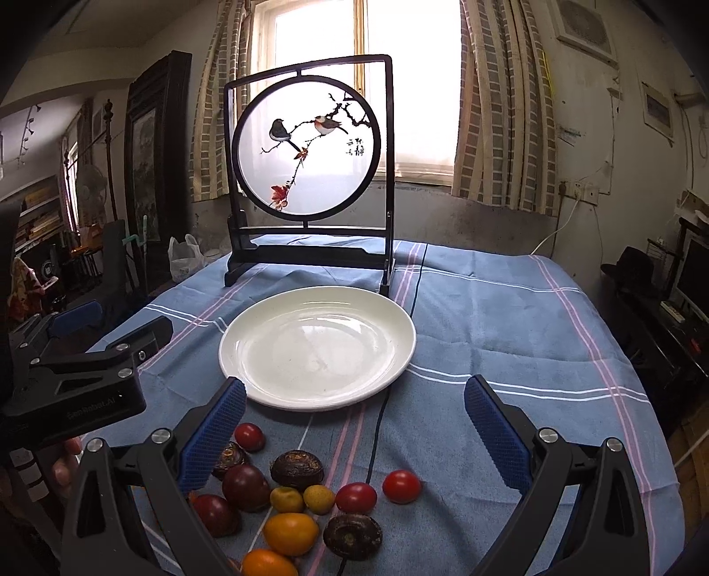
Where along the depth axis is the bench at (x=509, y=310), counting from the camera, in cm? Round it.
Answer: 43 cm
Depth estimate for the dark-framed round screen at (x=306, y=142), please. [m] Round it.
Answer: 0.44 m
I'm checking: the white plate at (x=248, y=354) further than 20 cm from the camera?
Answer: yes
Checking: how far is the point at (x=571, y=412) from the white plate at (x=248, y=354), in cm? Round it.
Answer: 42 cm
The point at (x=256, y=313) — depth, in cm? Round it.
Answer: 40 cm
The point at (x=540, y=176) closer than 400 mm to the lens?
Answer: no
